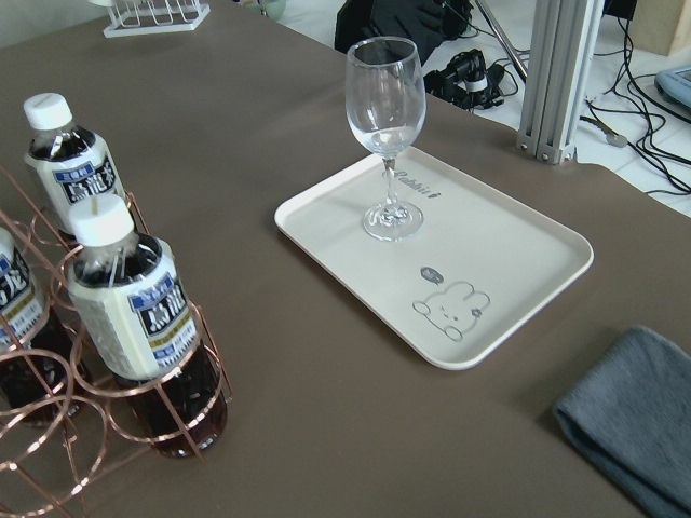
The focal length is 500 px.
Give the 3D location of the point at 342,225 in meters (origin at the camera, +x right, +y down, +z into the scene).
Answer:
(-0.005, -0.038, 0.590)

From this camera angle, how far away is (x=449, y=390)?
0.421 metres

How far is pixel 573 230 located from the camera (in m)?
0.538

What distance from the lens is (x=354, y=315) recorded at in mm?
492

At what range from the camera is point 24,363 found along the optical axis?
1.248 feet

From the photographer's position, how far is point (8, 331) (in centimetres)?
35.1

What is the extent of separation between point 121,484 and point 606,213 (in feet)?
1.776

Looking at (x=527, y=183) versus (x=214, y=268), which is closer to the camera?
(x=214, y=268)

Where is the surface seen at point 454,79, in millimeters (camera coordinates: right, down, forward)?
(181, -301, 842)

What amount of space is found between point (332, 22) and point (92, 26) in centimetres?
61.7

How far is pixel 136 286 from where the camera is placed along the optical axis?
29.3cm

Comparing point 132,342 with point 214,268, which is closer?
point 132,342

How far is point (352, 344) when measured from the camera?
46.6cm

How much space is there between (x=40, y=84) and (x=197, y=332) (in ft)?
3.114

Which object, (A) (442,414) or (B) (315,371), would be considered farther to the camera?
(B) (315,371)

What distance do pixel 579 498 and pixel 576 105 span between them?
42.0 cm

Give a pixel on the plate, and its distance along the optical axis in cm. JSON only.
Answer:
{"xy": [518, 259], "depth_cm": 51.7}

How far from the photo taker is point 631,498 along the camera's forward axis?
34.5 centimetres

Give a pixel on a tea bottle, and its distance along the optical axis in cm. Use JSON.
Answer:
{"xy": [135, 318], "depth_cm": 30.0}
